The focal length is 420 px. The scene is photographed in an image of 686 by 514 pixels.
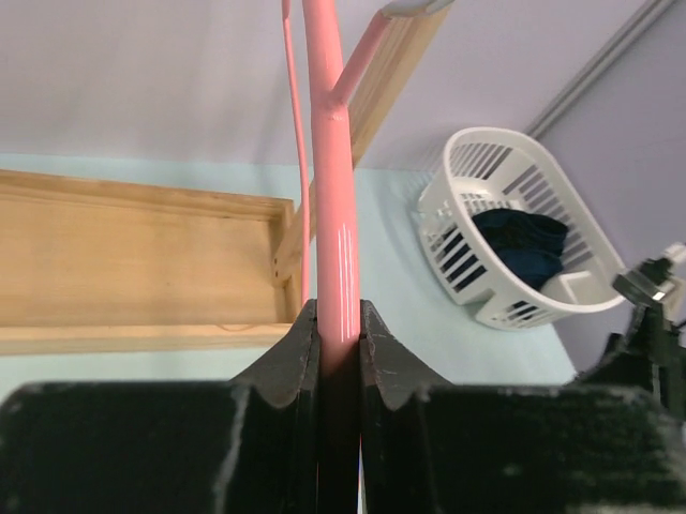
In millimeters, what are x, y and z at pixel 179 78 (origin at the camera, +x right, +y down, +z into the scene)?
(-233, -253, 579)

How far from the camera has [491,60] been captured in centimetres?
71.2

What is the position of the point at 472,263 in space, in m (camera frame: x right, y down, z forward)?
(0.210, 0.006, 0.699)

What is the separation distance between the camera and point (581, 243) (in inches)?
32.59

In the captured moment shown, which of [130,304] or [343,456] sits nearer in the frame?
[343,456]

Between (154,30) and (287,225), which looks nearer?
(154,30)

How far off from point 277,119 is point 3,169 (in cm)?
38.5

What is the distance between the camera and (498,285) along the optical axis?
2.200 feet

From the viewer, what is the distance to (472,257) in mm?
695

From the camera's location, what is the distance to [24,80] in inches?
20.49

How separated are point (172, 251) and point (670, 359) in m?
0.60

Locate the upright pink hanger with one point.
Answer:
(330, 161)

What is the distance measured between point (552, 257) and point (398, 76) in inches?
24.41

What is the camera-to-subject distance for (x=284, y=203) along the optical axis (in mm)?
688

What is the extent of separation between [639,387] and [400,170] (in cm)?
67.9

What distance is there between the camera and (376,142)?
0.82 meters

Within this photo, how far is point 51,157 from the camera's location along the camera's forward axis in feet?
2.07

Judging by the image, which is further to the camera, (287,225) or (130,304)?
(287,225)
